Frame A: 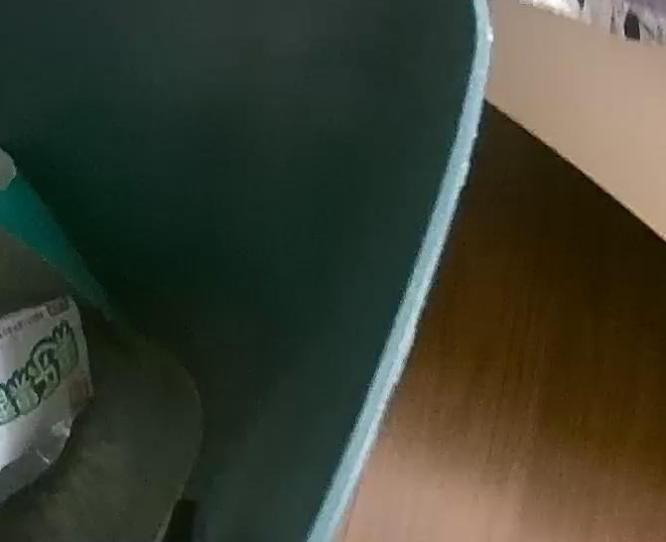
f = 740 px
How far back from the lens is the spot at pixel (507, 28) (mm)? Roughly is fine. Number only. 372
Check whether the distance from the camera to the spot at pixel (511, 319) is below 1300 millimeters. Yes
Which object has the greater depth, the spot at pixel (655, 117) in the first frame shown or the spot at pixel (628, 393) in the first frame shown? spot at pixel (628, 393) in the first frame shown
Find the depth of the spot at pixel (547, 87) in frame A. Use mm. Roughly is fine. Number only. 403
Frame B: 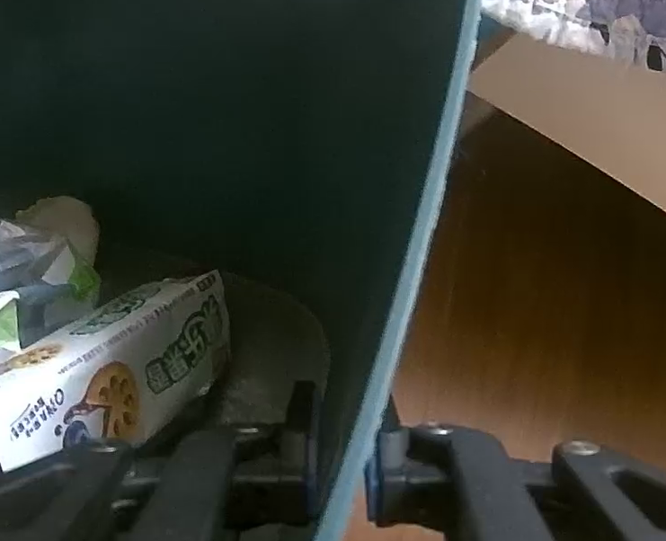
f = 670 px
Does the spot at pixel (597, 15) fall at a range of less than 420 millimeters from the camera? Yes
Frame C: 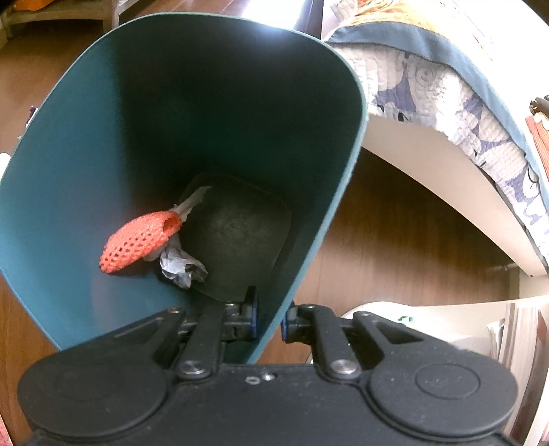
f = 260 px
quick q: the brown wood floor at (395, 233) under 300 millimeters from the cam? No
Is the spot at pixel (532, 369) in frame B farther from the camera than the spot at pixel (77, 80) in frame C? Yes
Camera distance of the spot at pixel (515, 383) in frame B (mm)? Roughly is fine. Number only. 553
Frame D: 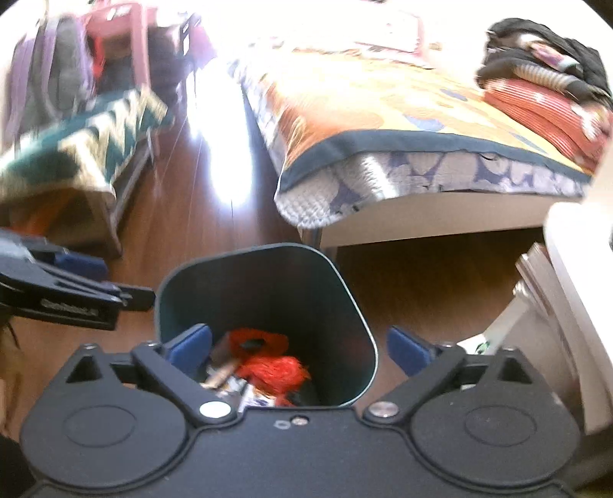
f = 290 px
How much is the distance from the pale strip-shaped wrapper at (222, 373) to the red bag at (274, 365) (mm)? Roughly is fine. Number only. 89
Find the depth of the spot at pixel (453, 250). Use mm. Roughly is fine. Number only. 838
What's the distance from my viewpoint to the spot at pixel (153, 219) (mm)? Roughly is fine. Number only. 834
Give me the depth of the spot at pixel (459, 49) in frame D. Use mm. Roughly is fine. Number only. 1297
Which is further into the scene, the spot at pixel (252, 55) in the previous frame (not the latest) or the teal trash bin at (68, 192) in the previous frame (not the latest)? teal trash bin at (68, 192) in the previous frame (not the latest)
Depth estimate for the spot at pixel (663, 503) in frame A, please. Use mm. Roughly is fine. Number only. 662
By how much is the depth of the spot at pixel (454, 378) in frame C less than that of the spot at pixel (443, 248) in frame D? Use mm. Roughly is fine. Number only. 799
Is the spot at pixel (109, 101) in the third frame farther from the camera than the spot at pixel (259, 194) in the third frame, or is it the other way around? spot at pixel (259, 194) in the third frame
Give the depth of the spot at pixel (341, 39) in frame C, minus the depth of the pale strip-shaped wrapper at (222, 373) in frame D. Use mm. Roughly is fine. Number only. -195
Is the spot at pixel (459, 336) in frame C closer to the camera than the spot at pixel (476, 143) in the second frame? Yes
